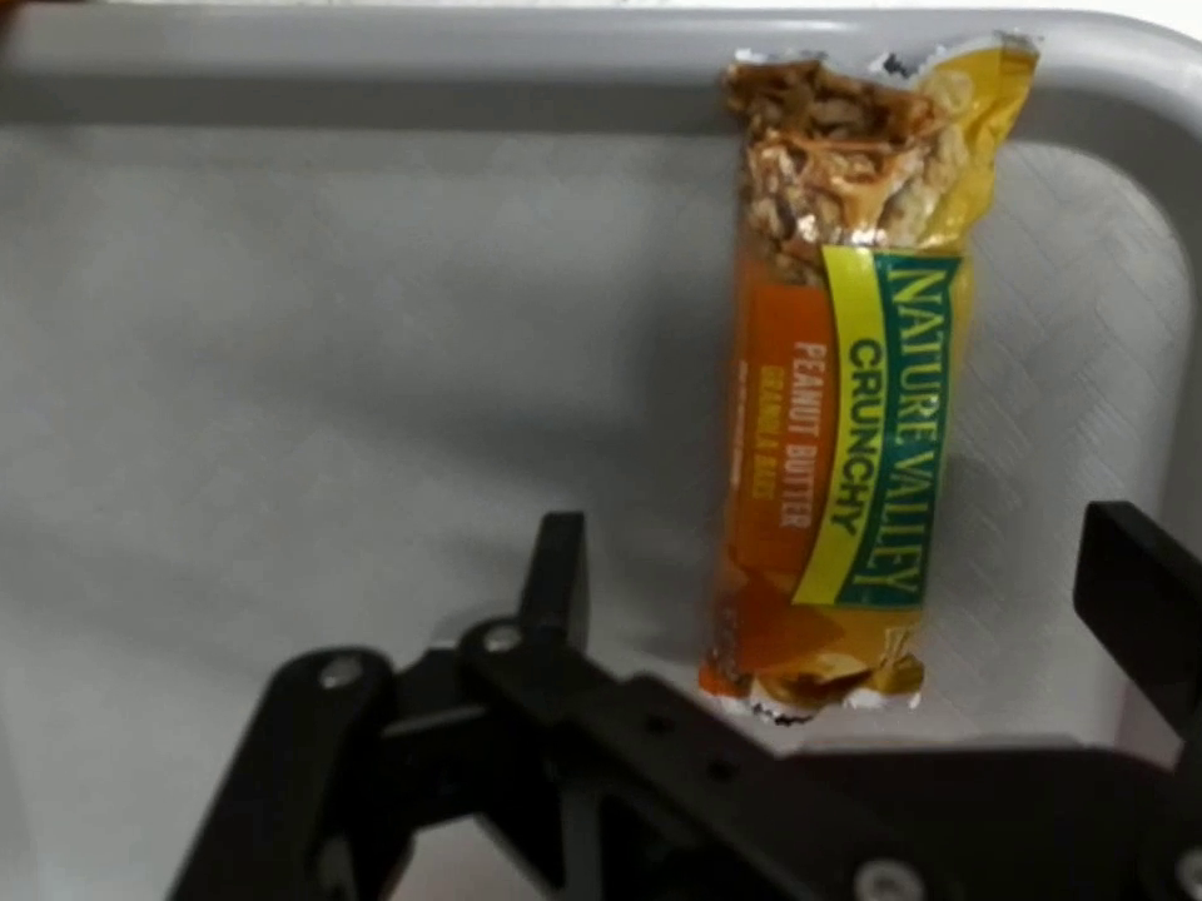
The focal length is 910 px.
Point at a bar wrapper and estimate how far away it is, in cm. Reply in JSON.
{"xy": [873, 139], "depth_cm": 14.7}
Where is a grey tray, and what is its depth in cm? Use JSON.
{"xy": [294, 254], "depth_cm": 18.7}
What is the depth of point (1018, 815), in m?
0.085
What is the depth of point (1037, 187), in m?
0.169
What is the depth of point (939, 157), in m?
0.146
